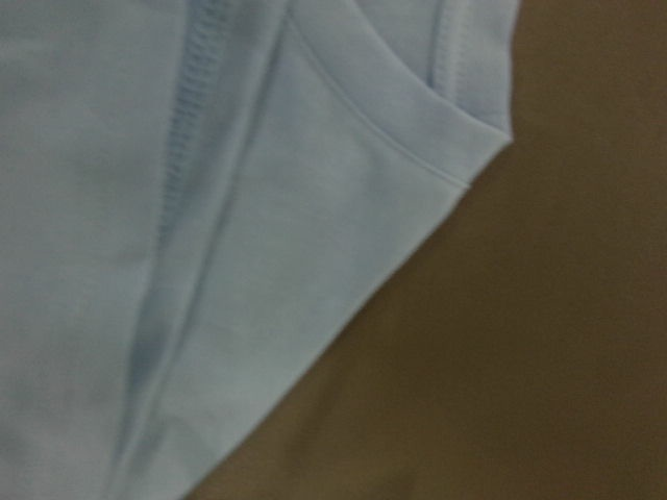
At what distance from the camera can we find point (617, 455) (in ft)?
0.676

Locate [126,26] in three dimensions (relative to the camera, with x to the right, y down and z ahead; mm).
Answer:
(-49, -52, 114)

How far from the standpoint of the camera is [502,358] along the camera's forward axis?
0.572ft

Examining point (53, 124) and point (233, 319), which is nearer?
point (53, 124)

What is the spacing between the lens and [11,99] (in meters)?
0.111

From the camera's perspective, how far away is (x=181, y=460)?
149 mm

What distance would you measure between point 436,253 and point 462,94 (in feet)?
0.161

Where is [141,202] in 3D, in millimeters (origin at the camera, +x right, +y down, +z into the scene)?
(-50, -12, 125)

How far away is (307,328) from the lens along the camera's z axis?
0.149 meters

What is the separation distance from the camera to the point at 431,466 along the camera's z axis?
7.04 inches

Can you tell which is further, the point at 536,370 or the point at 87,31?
the point at 536,370

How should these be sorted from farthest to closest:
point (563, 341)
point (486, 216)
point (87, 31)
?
point (563, 341)
point (486, 216)
point (87, 31)

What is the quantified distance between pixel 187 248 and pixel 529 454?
156 mm

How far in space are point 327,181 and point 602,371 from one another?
5.41 inches

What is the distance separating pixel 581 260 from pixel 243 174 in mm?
122

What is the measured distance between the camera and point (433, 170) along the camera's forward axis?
14.5 centimetres

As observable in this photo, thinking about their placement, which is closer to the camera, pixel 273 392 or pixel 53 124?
pixel 53 124

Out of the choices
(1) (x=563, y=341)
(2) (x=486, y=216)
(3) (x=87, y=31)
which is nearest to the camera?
(3) (x=87, y=31)

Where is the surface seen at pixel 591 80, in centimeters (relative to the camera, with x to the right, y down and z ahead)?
(8.1, -5.3, 15.3)

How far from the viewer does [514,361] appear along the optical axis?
6.93 inches

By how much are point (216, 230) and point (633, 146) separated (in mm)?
141

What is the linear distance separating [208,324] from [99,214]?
4.2 centimetres

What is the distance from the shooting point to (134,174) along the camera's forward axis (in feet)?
0.403
